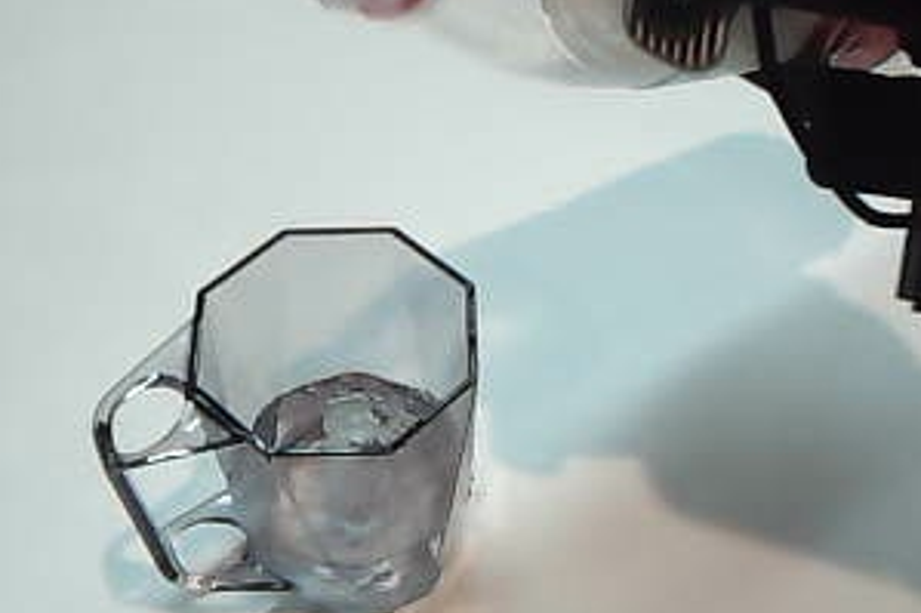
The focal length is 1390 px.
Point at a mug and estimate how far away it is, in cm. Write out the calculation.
Position in the image: (303, 472)
Edges: (106, 394), (470, 435)
Apparent size = sqrt((470 - 106)^2 + (435 - 394)^2) = 366 px
Physical size: about 9.8 cm
Distance from the camera = focal length * physical size / apparent size = 1390 * 9.8 / 366 = 37.2 cm
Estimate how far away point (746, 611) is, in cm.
43.2
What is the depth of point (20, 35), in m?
0.62
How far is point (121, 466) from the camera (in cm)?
36.4
